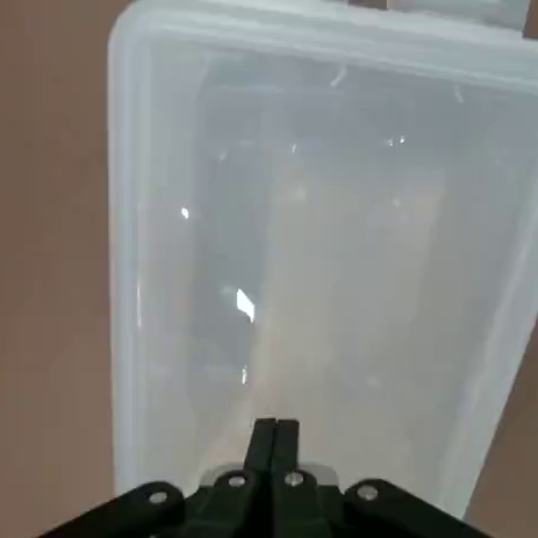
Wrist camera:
**If the end effector travels 9cm straight along where it's pointed, does it stop short of the lid @ (345, 185)? Return a boolean.**
true

**I need to center on the lid @ (345, 185). Shift left or right?**
right

**up or down in the cam view to aim at the lid @ (345, 185)**
up

